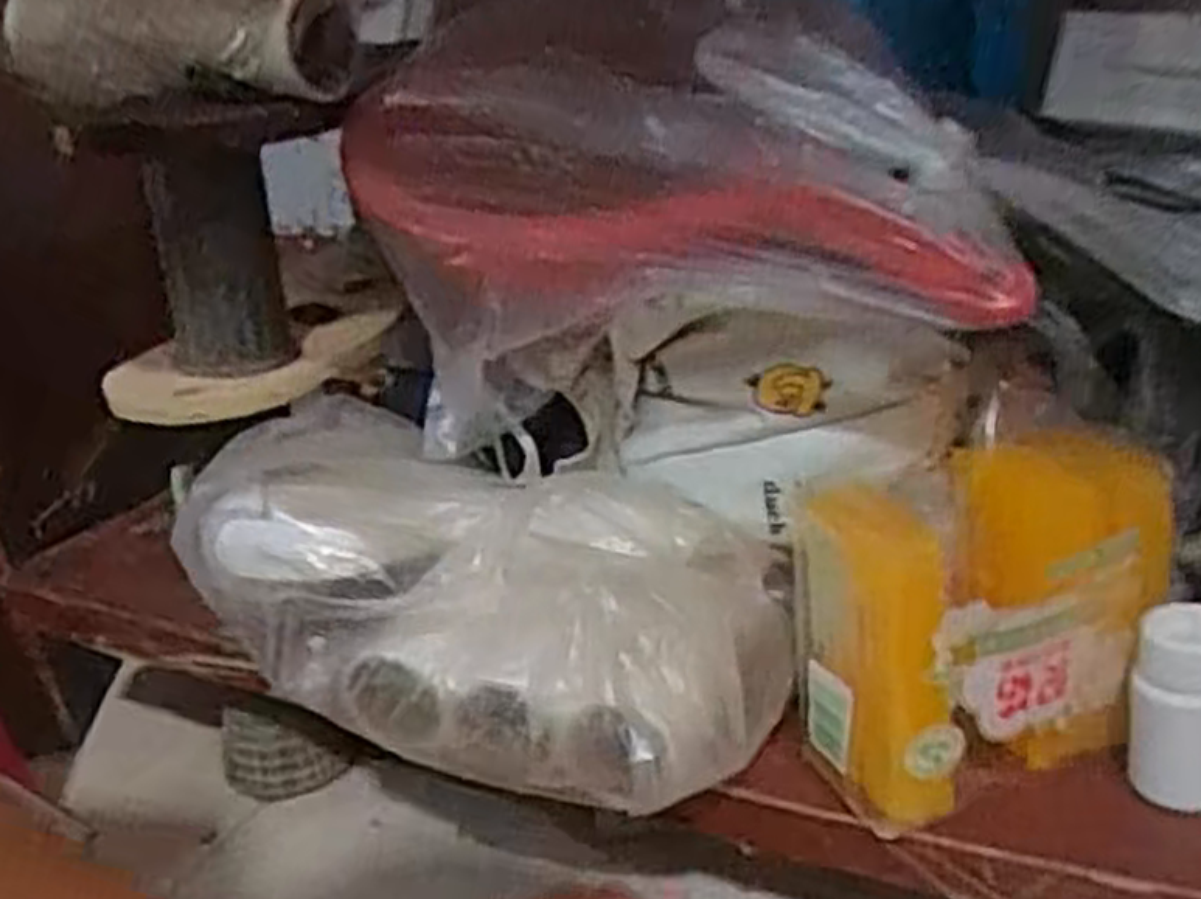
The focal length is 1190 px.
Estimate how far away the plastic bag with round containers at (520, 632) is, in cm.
48.1
